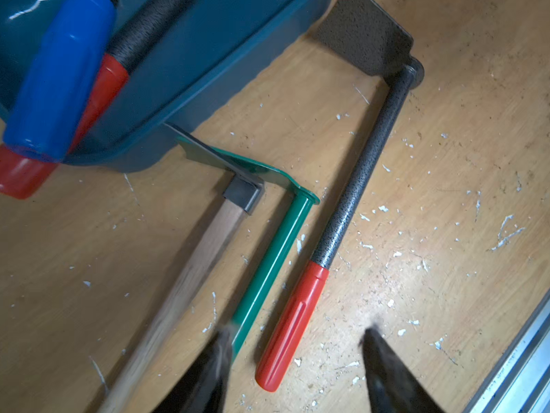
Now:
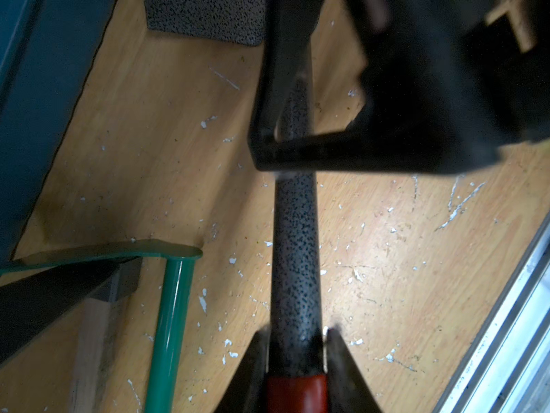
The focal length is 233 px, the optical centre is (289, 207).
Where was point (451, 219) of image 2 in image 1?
[498, 246]
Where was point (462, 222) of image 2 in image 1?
[506, 251]
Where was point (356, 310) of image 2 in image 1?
[419, 294]
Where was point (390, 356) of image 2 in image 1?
[438, 343]
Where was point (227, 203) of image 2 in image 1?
[340, 175]
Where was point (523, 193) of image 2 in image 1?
[549, 244]
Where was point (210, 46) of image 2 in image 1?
[356, 71]
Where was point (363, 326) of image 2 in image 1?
[421, 309]
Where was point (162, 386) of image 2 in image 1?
[256, 299]
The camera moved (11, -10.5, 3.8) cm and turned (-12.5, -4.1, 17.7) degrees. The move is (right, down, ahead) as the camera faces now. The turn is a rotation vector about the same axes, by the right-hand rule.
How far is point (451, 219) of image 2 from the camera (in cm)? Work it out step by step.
In image 1: (498, 246)
Lens distortion: small
With the camera's turn undone = (498, 246) rotated by (12.5, 4.1, -17.7) degrees = (528, 123)
Parallax in y = 123 - 219 = -96 px
Pixels from centre = 123 - 207 = -84 px
Depth = (focal length · move down - pixels from centre · move ahead) / parallax = (233 · (-10.5) - (-84) · 3.8) / (-96) = (-2446.5 - (-319.2)) / (-96) = -2127.3 / (-96) = 22.2 cm
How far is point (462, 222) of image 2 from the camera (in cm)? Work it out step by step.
In image 1: (506, 251)
Lens distortion: small
With the camera's turn undone = (506, 251) rotated by (12.5, 4.1, -17.7) degrees = (538, 125)
Parallax in y = 125 - 222 = -97 px
Pixels from centre = 125 - 207 = -82 px
Depth = (focal length · move down - pixels from centre · move ahead) / parallax = (233 · (-10.5) - (-82) · 3.8) / (-97) = (-2446.5 - (-311.6)) / (-97) = -2134.9 / (-97) = 22.0 cm
